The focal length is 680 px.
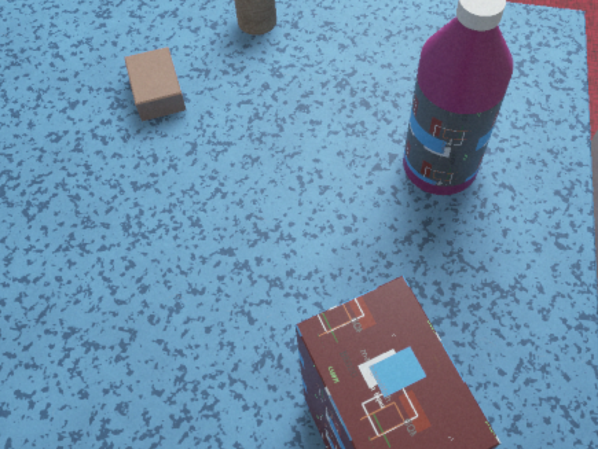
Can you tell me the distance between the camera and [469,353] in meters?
0.514

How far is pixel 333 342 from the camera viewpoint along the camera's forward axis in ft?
1.164

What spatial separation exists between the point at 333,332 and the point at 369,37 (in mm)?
397

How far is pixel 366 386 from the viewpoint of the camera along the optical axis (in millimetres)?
343

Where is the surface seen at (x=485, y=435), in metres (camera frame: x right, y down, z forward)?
(0.091, 0.103, 0.329)

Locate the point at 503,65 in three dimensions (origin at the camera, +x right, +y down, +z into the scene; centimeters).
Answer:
(14.1, -11.0, 45.9)

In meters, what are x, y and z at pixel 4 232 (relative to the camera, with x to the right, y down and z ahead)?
(-0.241, 0.006, 0.580)

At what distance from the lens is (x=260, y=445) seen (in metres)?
0.491

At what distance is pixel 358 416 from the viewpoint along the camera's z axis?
337 millimetres

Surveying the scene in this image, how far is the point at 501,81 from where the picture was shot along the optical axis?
0.462m

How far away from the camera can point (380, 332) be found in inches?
14.01

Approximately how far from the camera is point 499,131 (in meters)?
0.609

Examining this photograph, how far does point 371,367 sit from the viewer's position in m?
0.348

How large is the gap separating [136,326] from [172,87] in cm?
21.5
